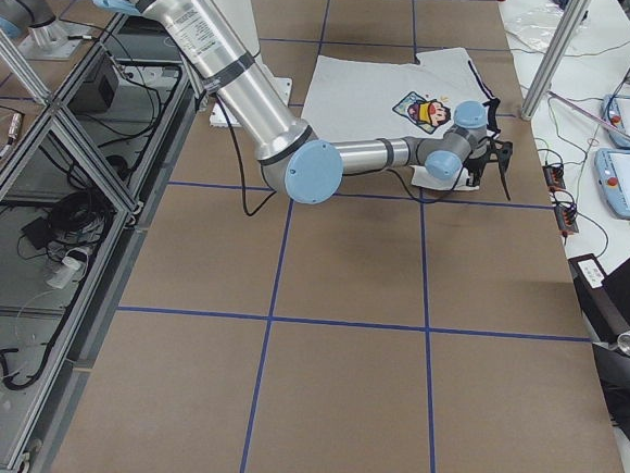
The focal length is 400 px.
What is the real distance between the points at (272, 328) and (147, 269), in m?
0.39
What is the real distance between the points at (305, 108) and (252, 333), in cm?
82.6
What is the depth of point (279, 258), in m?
1.12
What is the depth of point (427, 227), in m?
1.18
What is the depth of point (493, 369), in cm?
95.3
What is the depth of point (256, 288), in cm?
107.0
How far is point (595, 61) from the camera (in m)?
1.82
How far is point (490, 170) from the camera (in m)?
1.31
